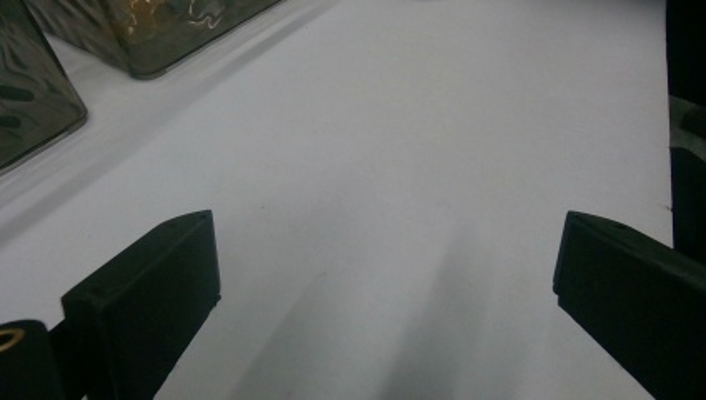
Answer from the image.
<question>Pixel column 626, row 142 and pixel column 372, row 382: distance, in mm? Return JSON.</question>
<answer>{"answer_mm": 198}</answer>
<question>distance from camera to pixel column 372, row 382, in mm? Return JSON.</question>
<answer>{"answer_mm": 118}</answer>
<question>How much distance separates the camera from pixel column 508, row 197, in mm? Return JSON.</question>
<answer>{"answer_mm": 173}</answer>
<question>What's the camera depth reading for pixel column 318, row 269, in mm? Return JSON.</question>
<answer>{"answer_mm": 140}</answer>
<question>Measure the straight-line distance from pixel column 238, row 232 to pixel column 313, row 175. I need it in mm. Return JSON.</question>
<answer>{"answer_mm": 43}</answer>
<question>Of pixel column 238, row 232 and pixel column 280, row 127, which lies nearer to the camera? Return JSON.</question>
<answer>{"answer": "pixel column 238, row 232"}</answer>
